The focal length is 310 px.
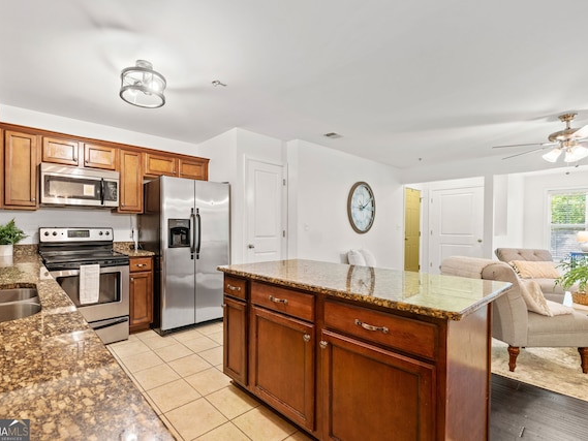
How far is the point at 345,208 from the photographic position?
511 centimetres

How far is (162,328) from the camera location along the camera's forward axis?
3.43 metres

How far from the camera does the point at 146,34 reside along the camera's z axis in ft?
6.49

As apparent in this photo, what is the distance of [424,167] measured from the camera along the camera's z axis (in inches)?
242

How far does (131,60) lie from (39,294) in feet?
5.66

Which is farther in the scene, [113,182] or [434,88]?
[113,182]

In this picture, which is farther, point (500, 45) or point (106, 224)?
point (106, 224)

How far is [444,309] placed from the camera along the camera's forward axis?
47.0 inches

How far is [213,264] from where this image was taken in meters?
3.80

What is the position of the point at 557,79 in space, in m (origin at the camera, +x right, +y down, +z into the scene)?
(2.14, -1.15, 2.52)

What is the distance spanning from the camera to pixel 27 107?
10.5 feet

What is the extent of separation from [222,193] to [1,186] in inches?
82.4

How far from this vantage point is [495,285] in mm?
1690

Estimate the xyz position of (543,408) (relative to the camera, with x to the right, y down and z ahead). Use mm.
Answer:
(1680, 1269, 2093)

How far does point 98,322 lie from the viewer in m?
3.08

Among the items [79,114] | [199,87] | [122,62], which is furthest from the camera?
[79,114]

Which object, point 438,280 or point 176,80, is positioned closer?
point 438,280

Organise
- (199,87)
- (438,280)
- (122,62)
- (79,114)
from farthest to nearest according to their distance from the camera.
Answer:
1. (79,114)
2. (199,87)
3. (122,62)
4. (438,280)

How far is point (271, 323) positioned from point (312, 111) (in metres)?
2.26

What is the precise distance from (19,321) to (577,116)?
484cm

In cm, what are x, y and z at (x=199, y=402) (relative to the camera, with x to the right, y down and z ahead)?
(-66, 127, 217)

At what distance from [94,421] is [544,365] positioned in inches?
138

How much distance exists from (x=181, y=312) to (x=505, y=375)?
10.5 ft
